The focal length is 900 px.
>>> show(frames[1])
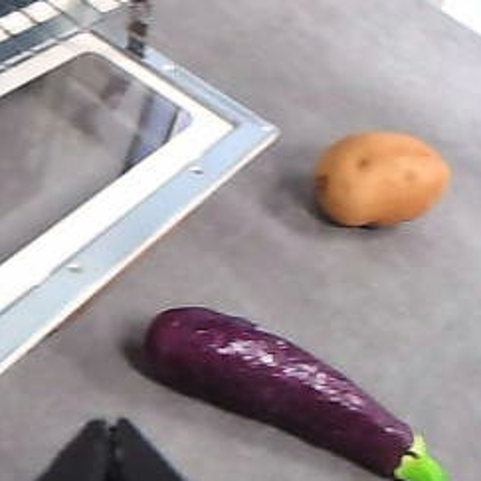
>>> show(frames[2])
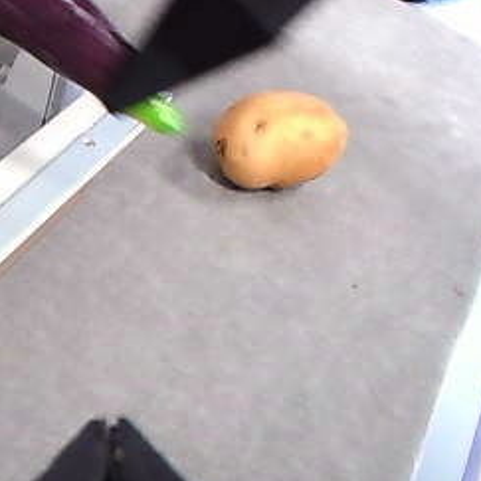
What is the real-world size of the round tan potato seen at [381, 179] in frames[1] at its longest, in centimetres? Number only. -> 8.9
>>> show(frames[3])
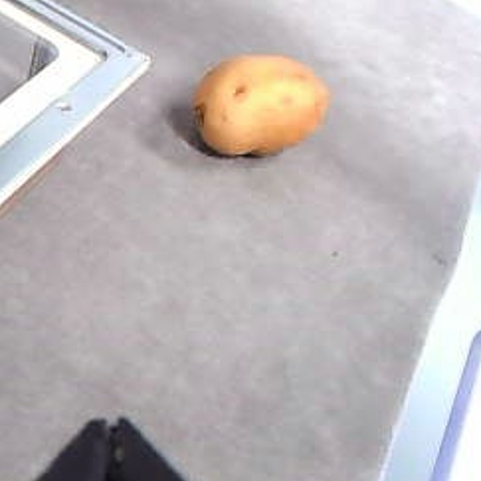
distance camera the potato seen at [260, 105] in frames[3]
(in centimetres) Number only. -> 55.2
